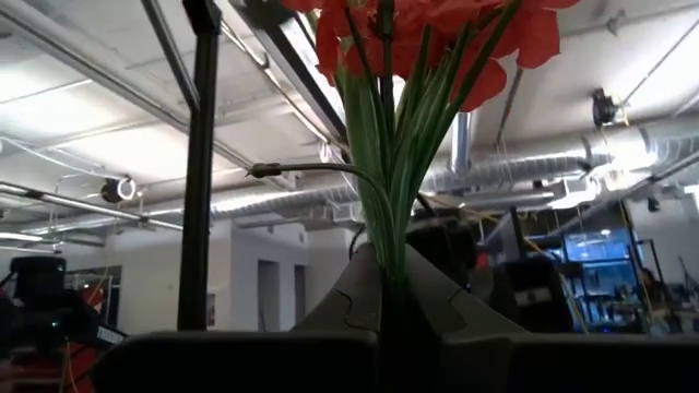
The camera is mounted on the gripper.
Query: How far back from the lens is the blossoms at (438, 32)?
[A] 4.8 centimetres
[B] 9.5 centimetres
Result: B
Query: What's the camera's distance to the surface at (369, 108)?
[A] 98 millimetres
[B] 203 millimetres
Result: A
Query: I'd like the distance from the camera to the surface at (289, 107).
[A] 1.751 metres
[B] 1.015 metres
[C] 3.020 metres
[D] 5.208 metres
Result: C
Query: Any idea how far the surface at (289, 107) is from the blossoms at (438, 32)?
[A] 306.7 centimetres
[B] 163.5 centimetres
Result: A
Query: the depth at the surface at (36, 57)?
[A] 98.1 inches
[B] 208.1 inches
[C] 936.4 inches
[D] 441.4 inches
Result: A
